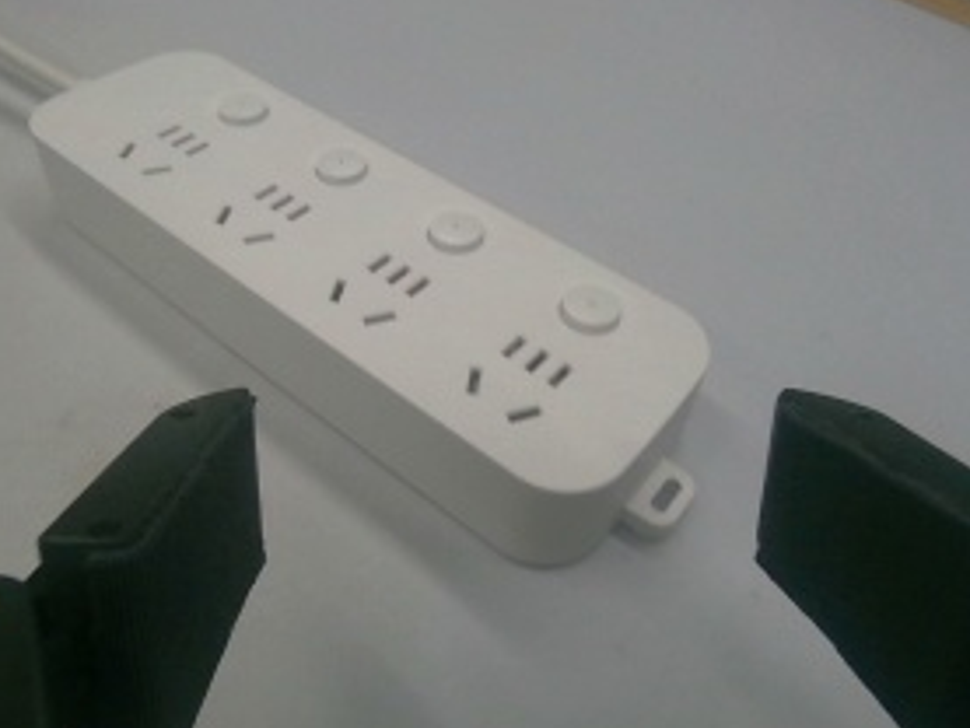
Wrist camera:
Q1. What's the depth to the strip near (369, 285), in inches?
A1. 7.2 inches

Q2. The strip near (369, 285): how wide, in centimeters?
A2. 7.3 centimeters

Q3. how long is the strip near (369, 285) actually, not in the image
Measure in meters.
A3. 0.208 meters

